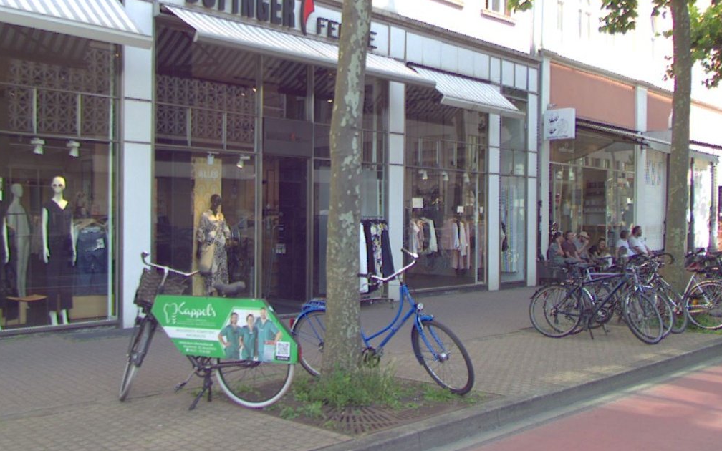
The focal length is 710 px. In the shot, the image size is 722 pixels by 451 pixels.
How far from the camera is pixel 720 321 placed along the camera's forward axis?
11177mm

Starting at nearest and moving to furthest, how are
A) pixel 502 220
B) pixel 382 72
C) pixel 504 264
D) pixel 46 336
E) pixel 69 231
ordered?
pixel 46 336 → pixel 69 231 → pixel 382 72 → pixel 502 220 → pixel 504 264

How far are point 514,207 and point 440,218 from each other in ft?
6.76

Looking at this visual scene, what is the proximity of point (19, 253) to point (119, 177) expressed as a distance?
2572 millimetres

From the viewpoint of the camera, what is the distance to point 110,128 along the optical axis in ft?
31.5

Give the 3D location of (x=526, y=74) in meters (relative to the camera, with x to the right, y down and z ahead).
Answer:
(3.81, -3.41, 17.22)

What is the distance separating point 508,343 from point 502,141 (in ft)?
29.9

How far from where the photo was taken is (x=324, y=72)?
15.2m

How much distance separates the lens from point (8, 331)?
8.26m

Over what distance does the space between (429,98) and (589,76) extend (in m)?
4.67

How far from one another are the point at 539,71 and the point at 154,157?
10980 millimetres

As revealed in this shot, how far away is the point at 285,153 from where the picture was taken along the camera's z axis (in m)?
11.7

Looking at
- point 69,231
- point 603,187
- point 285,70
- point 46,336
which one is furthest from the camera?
point 603,187

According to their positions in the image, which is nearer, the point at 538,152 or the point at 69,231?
the point at 69,231

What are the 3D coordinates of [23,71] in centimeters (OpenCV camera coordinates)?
(-712, -314, 1427)

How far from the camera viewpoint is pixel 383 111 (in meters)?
13.5

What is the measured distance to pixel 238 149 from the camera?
1086 cm

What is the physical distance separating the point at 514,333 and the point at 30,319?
22.6 ft

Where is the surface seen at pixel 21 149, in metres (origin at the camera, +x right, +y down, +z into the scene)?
(-9.22, -1.98, 18.37)

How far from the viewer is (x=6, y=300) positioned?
29.6 ft

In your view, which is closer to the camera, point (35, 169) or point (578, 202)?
point (35, 169)

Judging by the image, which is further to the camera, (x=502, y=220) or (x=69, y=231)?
(x=502, y=220)

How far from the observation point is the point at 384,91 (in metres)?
13.5
